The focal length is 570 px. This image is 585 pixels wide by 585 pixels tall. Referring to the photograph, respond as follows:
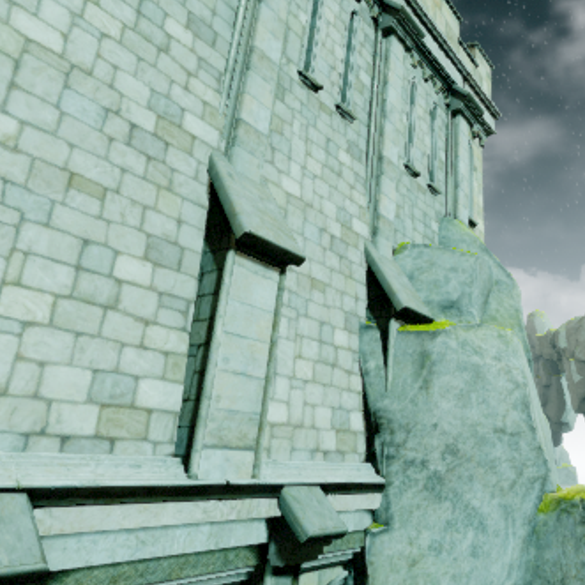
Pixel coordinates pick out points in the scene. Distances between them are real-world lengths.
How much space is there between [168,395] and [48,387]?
3.66 feet

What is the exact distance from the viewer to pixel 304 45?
8.38m

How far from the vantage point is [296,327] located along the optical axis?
24.1 feet

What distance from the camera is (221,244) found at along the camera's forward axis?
6156 millimetres

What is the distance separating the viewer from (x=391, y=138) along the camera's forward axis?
31.8 ft

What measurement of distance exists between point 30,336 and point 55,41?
2.64m

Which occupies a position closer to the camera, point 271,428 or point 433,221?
point 271,428

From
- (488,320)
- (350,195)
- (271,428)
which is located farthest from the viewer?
(488,320)

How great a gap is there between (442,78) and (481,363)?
23.8ft

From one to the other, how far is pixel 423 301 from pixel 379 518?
336 cm

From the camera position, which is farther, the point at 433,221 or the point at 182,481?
the point at 433,221

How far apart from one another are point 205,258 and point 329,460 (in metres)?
3.03

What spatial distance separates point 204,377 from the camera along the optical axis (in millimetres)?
5698

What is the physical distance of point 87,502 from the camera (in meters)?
4.75

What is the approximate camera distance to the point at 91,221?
17.7ft

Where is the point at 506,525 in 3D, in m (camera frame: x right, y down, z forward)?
(2.97, 3.15, 7.84)

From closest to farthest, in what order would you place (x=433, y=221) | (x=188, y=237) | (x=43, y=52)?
(x=43, y=52) < (x=188, y=237) < (x=433, y=221)

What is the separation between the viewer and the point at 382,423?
790 centimetres

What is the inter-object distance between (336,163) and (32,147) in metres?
4.63

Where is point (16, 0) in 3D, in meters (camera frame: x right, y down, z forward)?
(-2.35, -2.56, 5.13)

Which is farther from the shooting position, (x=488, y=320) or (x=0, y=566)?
(x=488, y=320)

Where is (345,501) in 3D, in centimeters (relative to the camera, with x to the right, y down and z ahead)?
(70, 242, 713)

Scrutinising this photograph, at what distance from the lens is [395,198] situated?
31.5 ft
